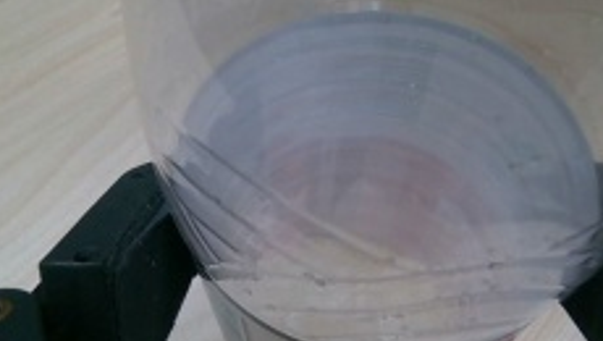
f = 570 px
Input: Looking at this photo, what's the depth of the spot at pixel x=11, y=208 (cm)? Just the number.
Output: 26.0
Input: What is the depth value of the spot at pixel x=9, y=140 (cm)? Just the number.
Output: 28.2
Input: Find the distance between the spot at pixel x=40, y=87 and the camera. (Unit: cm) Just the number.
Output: 30.3
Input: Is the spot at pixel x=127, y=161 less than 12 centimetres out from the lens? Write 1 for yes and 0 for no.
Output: 0
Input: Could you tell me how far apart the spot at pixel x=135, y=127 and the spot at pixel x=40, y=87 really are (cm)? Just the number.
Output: 5.8
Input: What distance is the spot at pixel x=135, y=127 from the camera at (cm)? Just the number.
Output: 29.0
